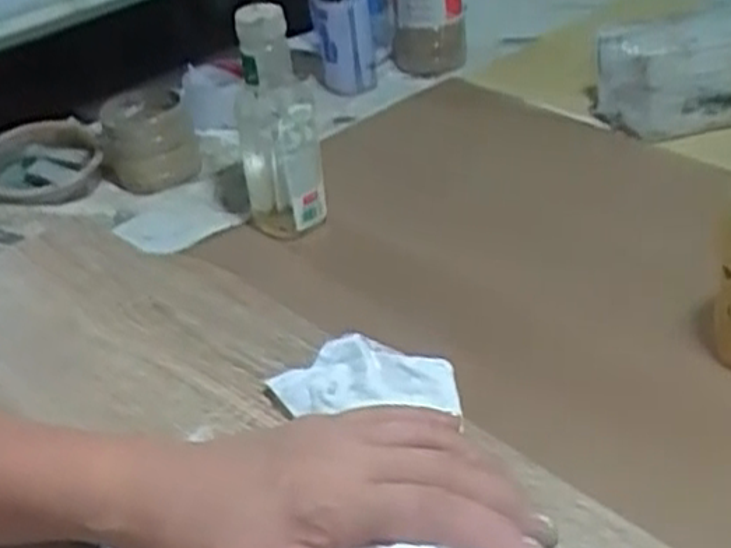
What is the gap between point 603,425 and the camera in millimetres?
718

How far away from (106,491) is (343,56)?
0.96m

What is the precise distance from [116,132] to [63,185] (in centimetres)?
7.8

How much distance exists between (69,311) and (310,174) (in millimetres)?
342

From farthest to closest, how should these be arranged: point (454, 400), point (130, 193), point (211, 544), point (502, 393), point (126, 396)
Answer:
1. point (130, 193)
2. point (502, 393)
3. point (126, 396)
4. point (454, 400)
5. point (211, 544)

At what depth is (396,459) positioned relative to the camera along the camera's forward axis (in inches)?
14.69

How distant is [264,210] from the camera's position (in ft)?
2.92

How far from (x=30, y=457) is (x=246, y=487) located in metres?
0.09

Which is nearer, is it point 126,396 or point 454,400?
point 454,400

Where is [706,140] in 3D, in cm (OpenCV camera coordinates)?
(34.8, -13.6, 95.8)

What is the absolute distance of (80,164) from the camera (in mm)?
1029

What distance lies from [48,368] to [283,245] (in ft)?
1.31

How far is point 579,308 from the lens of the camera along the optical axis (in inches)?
30.33

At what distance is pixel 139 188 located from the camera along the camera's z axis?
101.1cm

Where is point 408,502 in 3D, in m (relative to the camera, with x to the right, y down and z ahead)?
(0.016, 0.084, 0.354)

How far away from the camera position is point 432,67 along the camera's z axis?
116.6 centimetres

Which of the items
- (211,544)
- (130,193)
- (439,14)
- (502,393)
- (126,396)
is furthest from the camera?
(439,14)

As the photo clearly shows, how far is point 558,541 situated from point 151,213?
68.2cm

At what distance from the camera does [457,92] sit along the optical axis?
1.05 m

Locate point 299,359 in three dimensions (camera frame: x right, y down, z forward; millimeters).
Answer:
(-33, 44, 489)

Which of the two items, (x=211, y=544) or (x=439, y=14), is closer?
(x=211, y=544)

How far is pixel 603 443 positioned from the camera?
0.72 m

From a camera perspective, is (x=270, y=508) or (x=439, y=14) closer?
(x=270, y=508)
